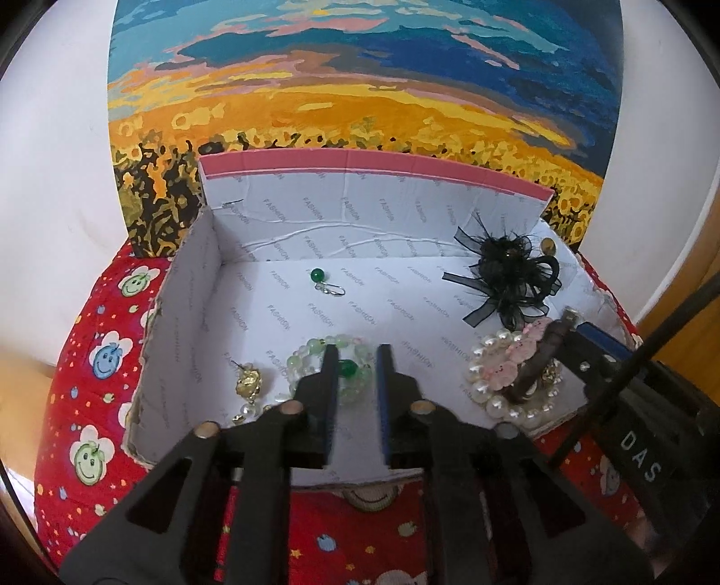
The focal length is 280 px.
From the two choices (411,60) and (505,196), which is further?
(505,196)

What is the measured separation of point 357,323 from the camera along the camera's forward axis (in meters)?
0.170

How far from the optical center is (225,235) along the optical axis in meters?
0.184

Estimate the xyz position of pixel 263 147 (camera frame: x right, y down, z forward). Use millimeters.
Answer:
(-63, -96, 166)

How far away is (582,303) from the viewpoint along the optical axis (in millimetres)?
169

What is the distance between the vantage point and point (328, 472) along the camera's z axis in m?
0.106

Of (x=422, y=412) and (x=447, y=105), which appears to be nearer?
(x=422, y=412)

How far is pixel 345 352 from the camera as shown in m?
0.154

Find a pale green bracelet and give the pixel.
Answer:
(311, 356)

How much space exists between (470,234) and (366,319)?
11.7 cm

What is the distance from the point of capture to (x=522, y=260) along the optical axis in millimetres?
175

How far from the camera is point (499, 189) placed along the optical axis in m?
0.182

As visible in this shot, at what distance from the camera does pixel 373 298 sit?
0.187 m

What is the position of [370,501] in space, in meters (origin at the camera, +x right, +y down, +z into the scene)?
(0.007, 0.097, 0.098)

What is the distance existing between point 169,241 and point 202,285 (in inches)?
3.10

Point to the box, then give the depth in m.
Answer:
(189, 288), 0.140 m

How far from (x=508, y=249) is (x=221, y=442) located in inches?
8.07

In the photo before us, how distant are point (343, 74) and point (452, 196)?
0.117 m

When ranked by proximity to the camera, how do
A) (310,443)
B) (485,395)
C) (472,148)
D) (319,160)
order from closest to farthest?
(310,443) < (485,395) < (319,160) < (472,148)
